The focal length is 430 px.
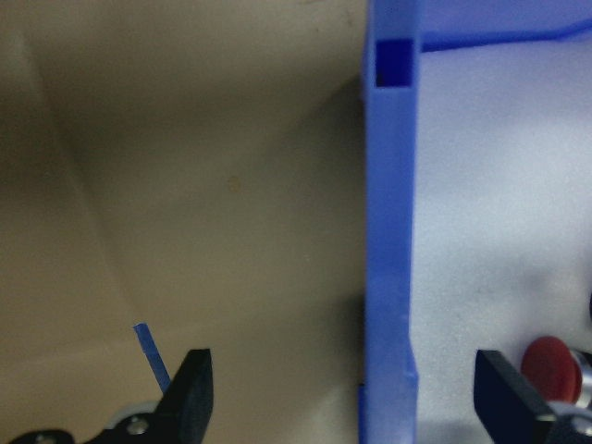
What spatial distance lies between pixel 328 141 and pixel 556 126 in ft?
0.358

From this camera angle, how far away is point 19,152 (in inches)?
10.08

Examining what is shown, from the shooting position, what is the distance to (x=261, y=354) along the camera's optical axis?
0.270 m

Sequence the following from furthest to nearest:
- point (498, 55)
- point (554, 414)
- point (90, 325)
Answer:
point (90, 325)
point (498, 55)
point (554, 414)

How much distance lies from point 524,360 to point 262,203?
0.163 meters

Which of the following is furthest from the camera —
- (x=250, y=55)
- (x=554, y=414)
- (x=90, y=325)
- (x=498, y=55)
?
(x=90, y=325)

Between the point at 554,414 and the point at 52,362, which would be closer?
the point at 554,414

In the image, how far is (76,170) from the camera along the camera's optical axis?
25.5 cm

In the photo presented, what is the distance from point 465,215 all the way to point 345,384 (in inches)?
5.04

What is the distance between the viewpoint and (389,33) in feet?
0.307

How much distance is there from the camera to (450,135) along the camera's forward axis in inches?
8.01

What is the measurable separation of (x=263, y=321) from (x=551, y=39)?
210 millimetres

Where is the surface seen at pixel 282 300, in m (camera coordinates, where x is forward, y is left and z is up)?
(0.261, 0.011, -0.047)

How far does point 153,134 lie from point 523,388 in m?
0.218

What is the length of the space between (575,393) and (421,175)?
0.395ft

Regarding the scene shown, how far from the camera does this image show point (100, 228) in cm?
26.4

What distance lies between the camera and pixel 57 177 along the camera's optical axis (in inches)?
10.11

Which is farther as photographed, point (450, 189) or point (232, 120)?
point (232, 120)

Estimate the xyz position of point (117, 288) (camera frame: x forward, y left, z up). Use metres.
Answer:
(0.271, 0.116, -0.042)

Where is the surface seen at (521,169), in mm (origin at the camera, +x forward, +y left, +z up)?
(203, -105, 25)

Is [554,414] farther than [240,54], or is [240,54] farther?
[240,54]

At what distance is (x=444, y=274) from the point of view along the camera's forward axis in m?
0.220

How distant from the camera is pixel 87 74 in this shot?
0.796ft
